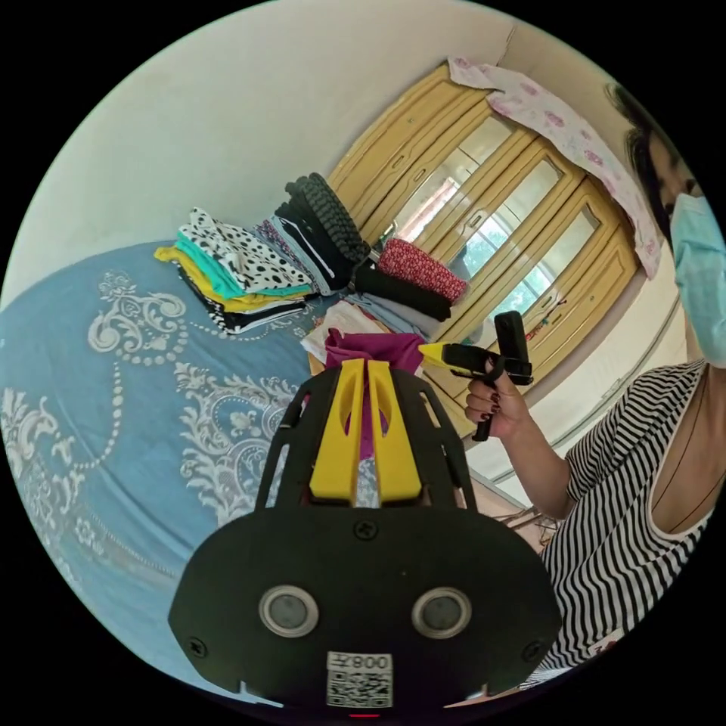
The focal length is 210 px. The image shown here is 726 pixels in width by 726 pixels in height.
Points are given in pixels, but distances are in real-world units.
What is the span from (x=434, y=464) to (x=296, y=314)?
63.8 cm

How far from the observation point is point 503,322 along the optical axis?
0.27 metres

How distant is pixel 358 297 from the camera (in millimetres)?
823

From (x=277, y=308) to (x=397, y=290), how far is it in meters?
0.43

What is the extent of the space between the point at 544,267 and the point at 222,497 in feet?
5.18

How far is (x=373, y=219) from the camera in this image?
0.94 meters

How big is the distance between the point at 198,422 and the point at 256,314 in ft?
0.98

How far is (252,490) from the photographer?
256mm

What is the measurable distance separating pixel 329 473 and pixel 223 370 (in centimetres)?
38.8

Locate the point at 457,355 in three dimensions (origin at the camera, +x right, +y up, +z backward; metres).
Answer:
(0.111, 0.018, -0.241)

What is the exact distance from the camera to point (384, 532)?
0.151 ft

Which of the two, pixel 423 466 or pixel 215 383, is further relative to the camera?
pixel 215 383

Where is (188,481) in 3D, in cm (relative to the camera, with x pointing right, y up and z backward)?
(-23.7, -14.9, -20.0)

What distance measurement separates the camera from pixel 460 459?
0.07 metres

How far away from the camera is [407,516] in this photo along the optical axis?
49mm

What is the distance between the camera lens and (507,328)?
26.0 centimetres

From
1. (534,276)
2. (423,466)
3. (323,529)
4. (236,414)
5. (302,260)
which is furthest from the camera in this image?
(534,276)

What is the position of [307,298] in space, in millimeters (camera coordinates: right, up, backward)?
(-206, 255, -714)

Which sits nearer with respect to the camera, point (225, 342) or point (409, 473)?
point (409, 473)

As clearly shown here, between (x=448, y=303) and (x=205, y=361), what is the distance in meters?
0.78

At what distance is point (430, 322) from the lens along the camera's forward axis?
0.79m

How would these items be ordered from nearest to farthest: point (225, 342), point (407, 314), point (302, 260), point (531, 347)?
point (225, 342) → point (302, 260) → point (407, 314) → point (531, 347)

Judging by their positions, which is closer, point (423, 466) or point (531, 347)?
point (423, 466)
